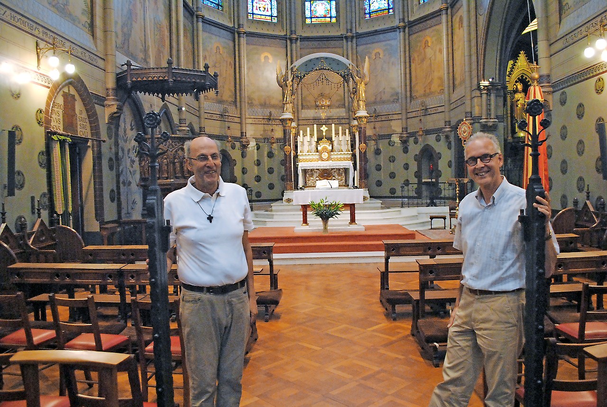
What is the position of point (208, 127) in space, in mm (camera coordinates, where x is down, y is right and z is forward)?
(-3107, -3919, 19922)

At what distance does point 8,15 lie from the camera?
7305mm

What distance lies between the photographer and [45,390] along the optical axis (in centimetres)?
421

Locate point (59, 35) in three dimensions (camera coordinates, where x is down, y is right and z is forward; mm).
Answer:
(-3106, -4527, 8969)

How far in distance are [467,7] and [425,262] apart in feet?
47.0

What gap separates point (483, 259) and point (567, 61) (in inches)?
371

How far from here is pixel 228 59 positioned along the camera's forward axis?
69.9 ft

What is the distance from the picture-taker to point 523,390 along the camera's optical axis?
2.78 meters

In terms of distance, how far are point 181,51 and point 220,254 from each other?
51.7 ft

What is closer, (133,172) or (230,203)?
(230,203)

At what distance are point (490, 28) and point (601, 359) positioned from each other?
15.7 m

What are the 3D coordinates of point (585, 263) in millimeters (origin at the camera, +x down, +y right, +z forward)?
(630, 2976, 5094)

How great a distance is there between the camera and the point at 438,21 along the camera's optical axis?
19.8 meters

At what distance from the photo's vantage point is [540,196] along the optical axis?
243cm

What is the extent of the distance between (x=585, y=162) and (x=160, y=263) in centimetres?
961

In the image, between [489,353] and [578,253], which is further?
[578,253]

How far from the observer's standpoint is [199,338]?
2.77 metres

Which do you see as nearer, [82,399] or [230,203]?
[82,399]

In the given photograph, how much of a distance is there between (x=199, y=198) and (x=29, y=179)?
20.8ft

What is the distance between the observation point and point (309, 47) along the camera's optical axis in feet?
75.7

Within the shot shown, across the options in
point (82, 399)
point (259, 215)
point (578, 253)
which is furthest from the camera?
point (259, 215)

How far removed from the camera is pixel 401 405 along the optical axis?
376 centimetres

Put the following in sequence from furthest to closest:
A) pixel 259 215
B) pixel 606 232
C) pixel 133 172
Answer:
pixel 259 215
pixel 133 172
pixel 606 232
